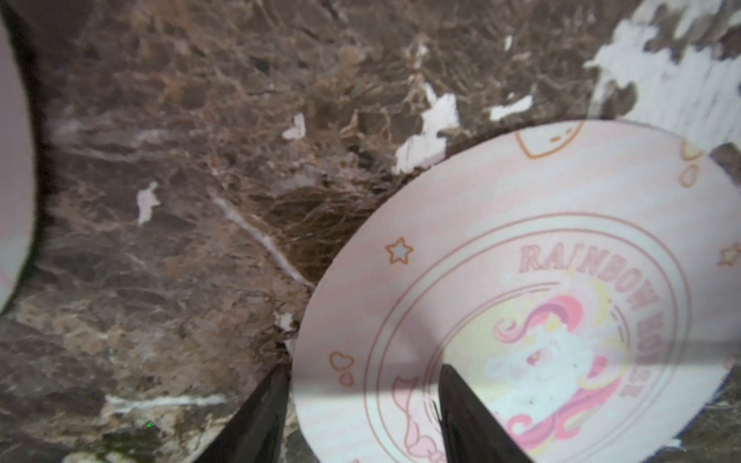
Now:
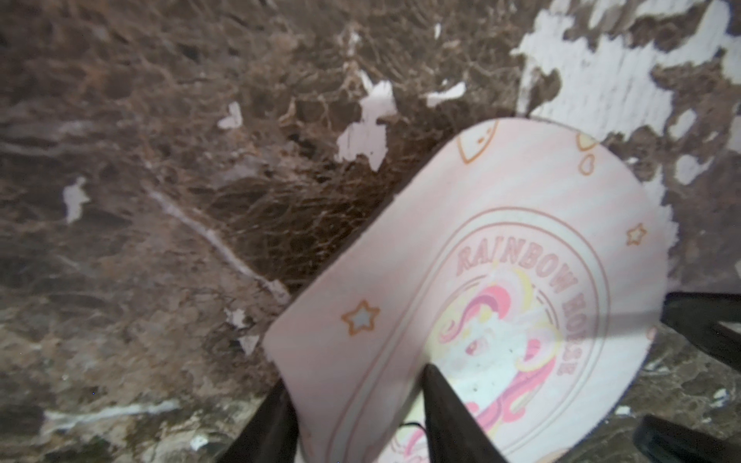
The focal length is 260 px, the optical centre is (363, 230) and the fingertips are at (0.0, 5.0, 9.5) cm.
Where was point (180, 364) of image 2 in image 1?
[228, 362]
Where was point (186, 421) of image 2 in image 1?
[229, 415]
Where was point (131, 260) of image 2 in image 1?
[192, 261]
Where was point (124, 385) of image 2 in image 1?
[176, 377]
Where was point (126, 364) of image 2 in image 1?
[179, 358]
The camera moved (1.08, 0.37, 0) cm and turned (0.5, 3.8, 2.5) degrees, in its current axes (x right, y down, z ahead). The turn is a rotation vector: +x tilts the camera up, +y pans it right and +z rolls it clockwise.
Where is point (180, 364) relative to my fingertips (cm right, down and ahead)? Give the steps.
Match in image 1: (228, 362)
Lens distortion: small
With the camera's turn undone = (228, 362) rotated by (-0.5, -3.8, -2.5) degrees = (211, 376)
Disparity in x = 211 - 180 = 31 px
Pixels from centre = 211 - 363 = -152 px
Depth = (focal length · move right - pixels from centre · move ahead) / disparity = (260 · 1.08 - (-152) · 0) / 31 = (280.8 - 0) / 31 = 280.8 / 31 = 9.1 cm
Right of the camera ≈ -6.4 cm
Down from the camera ≈ 4.4 cm
From the fingertips = (right, down, depth) - fingertips = (-6.4, 4.4, 9.1) - (0.0, 5.0, 9.5) = (-6.4, -0.6, -0.4) cm
Between the fingers? no
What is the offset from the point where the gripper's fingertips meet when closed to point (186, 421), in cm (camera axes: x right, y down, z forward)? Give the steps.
Match in image 1: (229, 415)
Lens distortion: small
With the camera's turn undone = (229, 415) rotated by (-0.5, -3.8, -2.5) degrees = (214, 432)
Disparity in x = 214 - 186 = 28 px
Pixels from centre = 214 - 363 = -149 px
Depth = (focal length · move right - pixels from centre · move ahead) / disparity = (260 · 1.08 - (-149) · 0) / 28 = (280.8 - 0) / 28 = 280.8 / 28 = 10.0 cm
Right of the camera ≈ -6.8 cm
Down from the camera ≈ 6.9 cm
From the fingertips = (right, down, depth) - fingertips = (-6.8, 6.9, 10.0) - (0.0, 5.0, 9.5) = (-6.8, 1.9, 0.5) cm
Between the fingers? no
